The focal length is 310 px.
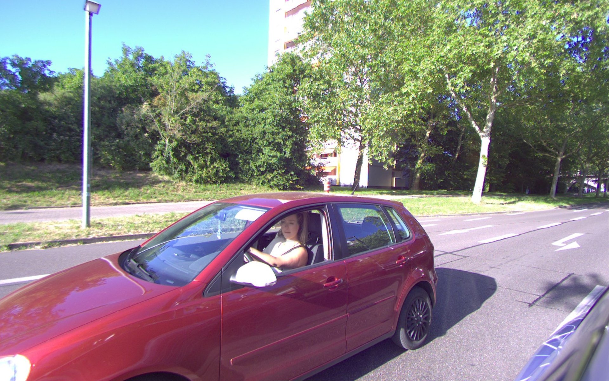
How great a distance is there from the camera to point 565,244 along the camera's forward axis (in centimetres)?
869

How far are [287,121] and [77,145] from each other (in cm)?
1319

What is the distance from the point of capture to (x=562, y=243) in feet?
28.9

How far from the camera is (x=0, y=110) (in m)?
17.8

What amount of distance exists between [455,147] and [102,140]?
40136 millimetres

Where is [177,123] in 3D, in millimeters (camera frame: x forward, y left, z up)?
(19113, 7455, 3680)

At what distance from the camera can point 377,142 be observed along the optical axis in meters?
22.0

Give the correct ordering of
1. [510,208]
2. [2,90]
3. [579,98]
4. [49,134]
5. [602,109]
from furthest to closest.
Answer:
[602,109] > [579,98] > [510,208] > [49,134] > [2,90]

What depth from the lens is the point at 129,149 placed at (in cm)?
1915

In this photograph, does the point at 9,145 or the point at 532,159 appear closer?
the point at 9,145

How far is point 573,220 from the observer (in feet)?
50.6

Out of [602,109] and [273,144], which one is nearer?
[273,144]

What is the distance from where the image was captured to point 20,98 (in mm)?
17099

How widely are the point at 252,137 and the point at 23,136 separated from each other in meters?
12.8

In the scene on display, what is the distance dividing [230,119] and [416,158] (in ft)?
92.7

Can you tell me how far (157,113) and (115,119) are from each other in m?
2.51

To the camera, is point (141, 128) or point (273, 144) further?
point (273, 144)

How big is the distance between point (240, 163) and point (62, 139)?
1020 cm

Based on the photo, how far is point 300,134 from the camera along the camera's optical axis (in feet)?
78.0

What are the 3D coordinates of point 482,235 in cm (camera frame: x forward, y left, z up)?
(1036, -600, -152)

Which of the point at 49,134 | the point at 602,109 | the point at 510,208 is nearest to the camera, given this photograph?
the point at 49,134

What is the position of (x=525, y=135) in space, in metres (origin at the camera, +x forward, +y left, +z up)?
(41.45, -29.61, 6.50)

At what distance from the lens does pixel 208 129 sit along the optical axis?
21.4 meters
